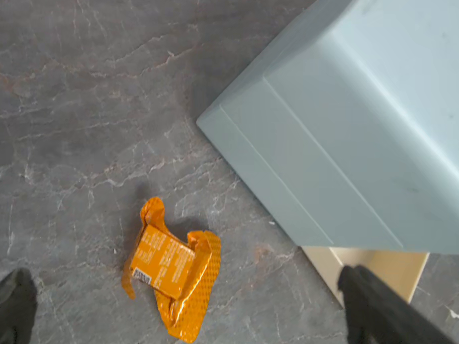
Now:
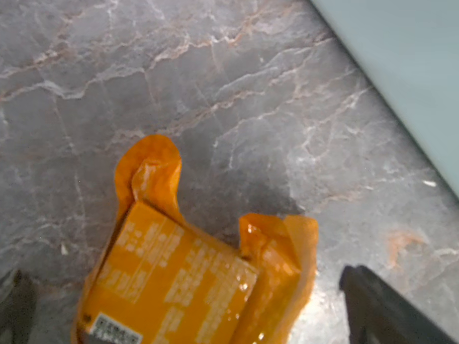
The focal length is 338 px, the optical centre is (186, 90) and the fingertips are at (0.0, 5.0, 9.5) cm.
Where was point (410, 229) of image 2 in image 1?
[264, 245]
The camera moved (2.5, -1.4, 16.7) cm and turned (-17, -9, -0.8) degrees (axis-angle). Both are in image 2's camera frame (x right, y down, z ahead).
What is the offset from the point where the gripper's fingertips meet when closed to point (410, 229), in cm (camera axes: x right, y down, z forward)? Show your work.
Match in image 1: (264, 245)
Lens distortion: small
With the camera's turn undone = (264, 245) rotated by (17, 9, 0.8) degrees = (312, 141)
Disparity in x = 312 - 410 = -98 px
Pixels from centre = 312 - 186 = 126 px
Depth = (focal length · move right - pixels from centre · move ahead) / disparity = (338 · 2.5 - 126 · 16.7) / (-98) = (845 - 2104.2) / (-98) = -1259.2 / (-98) = 12.8 cm
Right of the camera ≈ 8.5 cm
Down from the camera ≈ 5.0 cm
Offset = (right, down, depth) - fingertips = (8.5, 5.0, 12.8) - (0.0, 5.0, 9.5) = (8.5, 0.0, 3.3) cm
Between the fingers? no
